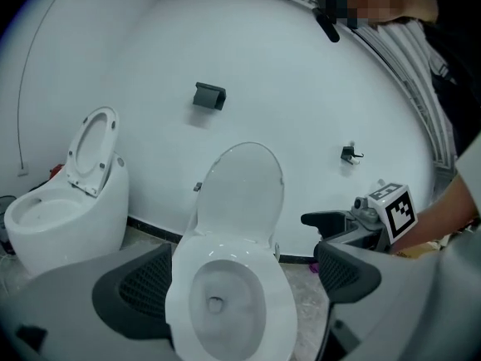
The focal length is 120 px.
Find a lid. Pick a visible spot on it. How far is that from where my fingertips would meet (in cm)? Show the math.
Where the fingertips would meet: at (255, 238), depth ≈ 11.0 cm
Lid: at (241, 196), depth ≈ 50.9 cm
Ahead = object depth - fingertip depth = 50.9 - 11.0 = 39.9 cm
Right of the fingertips ≈ -3.2 cm
Down from the fingertips ≈ 1.0 cm
Distance = √(ahead² + right² + down²) = √(39.9² + (-3.2)² + 1.0²) = 40.0 cm
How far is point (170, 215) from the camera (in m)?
0.79
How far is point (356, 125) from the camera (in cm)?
83.0
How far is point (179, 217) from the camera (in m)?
0.80
